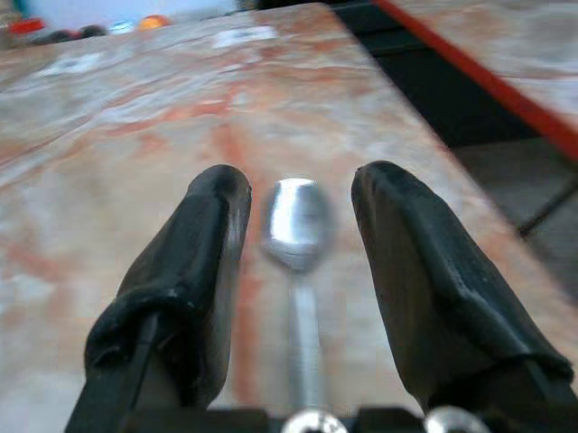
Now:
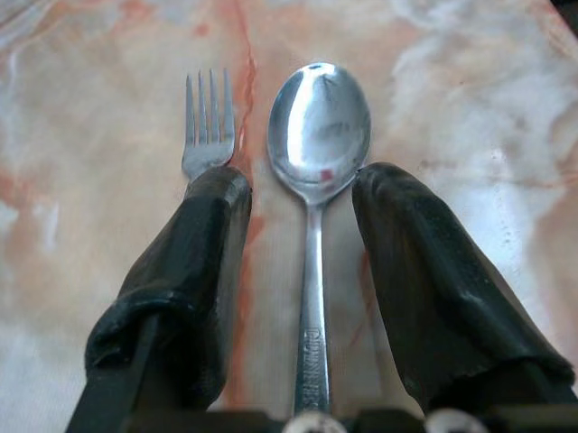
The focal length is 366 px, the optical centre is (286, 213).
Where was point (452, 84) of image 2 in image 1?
hidden
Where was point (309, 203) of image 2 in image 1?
[293, 269]
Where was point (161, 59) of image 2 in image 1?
[174, 176]
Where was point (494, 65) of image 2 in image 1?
hidden
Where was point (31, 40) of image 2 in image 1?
[63, 160]
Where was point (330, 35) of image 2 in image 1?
[301, 162]
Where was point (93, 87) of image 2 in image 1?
[118, 195]
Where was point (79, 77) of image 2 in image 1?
[105, 187]
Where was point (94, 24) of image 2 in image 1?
[117, 150]
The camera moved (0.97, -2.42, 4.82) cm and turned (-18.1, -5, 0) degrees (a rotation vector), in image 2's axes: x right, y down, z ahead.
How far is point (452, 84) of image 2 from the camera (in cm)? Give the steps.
In image 1: hidden, so can't triangulate
Depth ≈ 14.4 cm
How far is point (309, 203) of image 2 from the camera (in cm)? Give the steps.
In image 1: (293, 269)
Lens distortion: small
With the camera's turn undone = (293, 269) rotated by (18.1, 5, 0) degrees = (325, 152)
Disparity in y = 152 - 203 = -51 px
Pixels from centre = 152 - 213 = -61 px
Depth = (focal length * move down - pixels from centre * move ahead) / disparity = (366 * (-2.42) - (-61) * 4.82) / (-51) = (-885.72 - (-294.02)) / (-51) = -591.7 / (-51) = 11.6 cm
